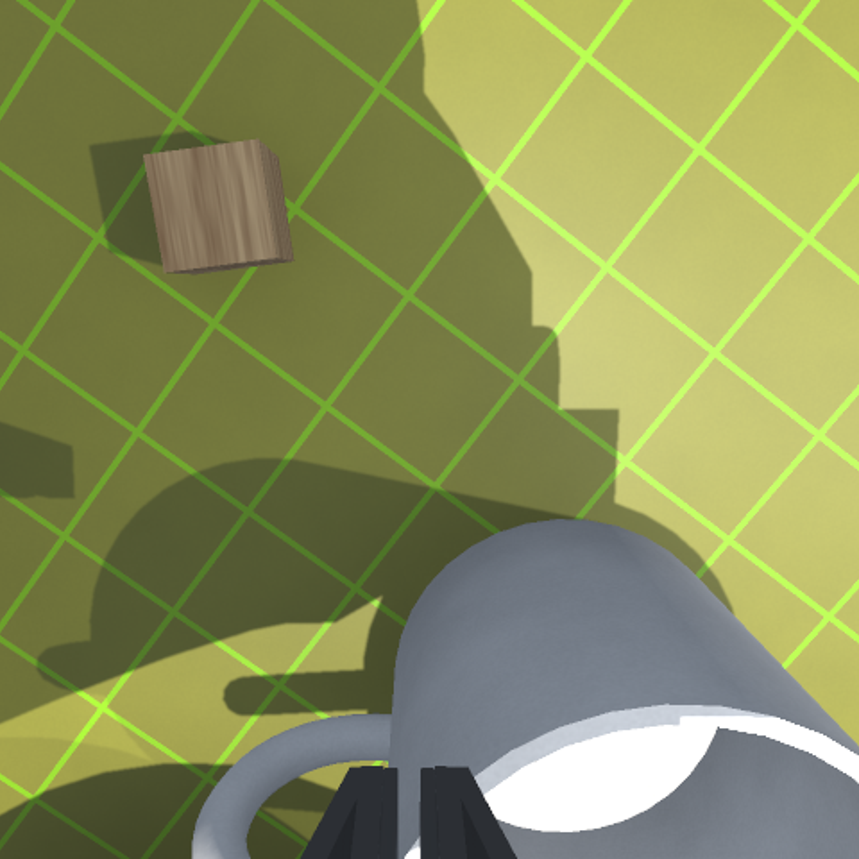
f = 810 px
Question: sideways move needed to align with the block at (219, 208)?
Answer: left 0.038 m

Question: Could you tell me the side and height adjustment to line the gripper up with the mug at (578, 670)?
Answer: right 0.026 m; up 0.005 m

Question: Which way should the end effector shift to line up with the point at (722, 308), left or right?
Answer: right

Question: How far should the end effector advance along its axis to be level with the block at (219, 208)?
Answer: 0.078 m

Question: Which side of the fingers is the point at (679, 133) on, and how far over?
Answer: right 0.060 m

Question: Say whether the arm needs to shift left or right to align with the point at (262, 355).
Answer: left

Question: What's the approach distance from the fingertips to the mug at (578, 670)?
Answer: 0.028 m

